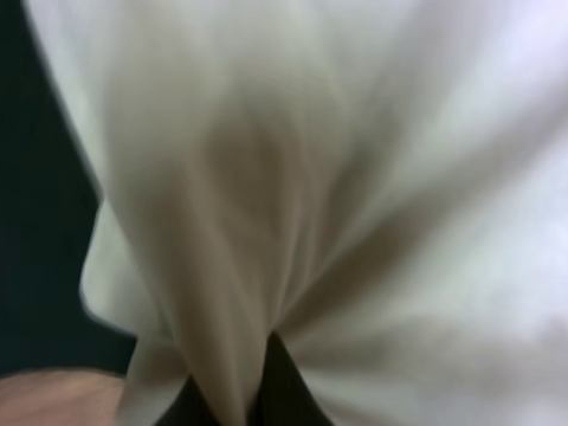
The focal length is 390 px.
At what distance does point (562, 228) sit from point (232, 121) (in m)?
0.127

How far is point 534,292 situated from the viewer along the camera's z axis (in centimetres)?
15.5

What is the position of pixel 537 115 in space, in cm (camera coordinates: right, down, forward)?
(8.7, -3.4, 14.1)

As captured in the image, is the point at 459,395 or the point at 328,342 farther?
the point at 459,395

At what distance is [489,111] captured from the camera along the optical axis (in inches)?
5.46

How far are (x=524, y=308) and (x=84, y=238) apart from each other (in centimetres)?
16.4

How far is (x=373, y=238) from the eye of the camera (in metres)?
0.138

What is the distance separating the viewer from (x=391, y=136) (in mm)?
134

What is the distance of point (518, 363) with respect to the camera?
0.159 m

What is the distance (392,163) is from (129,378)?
0.120m

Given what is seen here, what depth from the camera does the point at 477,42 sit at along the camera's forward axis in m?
0.133

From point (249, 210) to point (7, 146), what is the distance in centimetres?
7.9

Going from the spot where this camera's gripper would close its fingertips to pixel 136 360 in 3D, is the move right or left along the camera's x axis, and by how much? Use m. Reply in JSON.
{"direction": "left", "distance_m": 0.042}

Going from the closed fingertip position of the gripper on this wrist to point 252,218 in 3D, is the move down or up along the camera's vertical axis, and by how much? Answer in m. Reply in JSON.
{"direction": "up", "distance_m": 0.033}

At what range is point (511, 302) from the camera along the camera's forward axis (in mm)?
155

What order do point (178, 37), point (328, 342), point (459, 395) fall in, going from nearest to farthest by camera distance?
1. point (178, 37)
2. point (328, 342)
3. point (459, 395)

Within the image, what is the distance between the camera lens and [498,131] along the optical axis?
0.461 feet

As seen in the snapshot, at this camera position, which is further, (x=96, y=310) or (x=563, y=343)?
(x=563, y=343)

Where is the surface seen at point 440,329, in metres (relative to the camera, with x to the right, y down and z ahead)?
(0.059, 0.044, 0.152)

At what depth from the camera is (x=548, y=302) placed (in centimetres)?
15.6

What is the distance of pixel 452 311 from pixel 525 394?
4.7 cm

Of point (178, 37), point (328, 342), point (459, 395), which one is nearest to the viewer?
point (178, 37)

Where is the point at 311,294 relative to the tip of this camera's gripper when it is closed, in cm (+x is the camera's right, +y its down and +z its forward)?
(1.9, -0.7, 3.8)

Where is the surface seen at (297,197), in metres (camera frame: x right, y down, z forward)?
(0.004, -0.005, 0.128)

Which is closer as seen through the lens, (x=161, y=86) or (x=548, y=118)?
(x=161, y=86)

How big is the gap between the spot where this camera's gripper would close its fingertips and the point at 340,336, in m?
0.054

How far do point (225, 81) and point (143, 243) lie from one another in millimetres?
59
